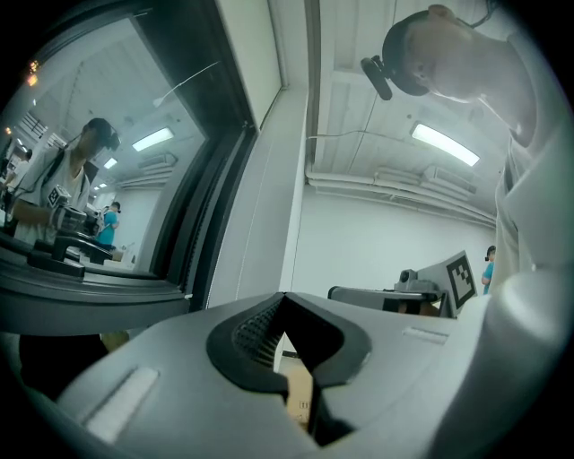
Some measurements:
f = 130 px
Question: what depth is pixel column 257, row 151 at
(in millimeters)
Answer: approx. 579 mm

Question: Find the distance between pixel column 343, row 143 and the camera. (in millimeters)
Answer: approx. 1584 mm

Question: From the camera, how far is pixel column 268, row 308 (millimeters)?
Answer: approx. 82 mm

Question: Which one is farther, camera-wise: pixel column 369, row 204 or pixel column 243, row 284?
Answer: pixel column 369, row 204

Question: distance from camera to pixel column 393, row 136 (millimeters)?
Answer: approx. 1240 mm

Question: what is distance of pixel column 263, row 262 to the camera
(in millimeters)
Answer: approx. 413 mm

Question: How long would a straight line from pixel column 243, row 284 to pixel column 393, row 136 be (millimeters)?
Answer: approx. 2167 mm

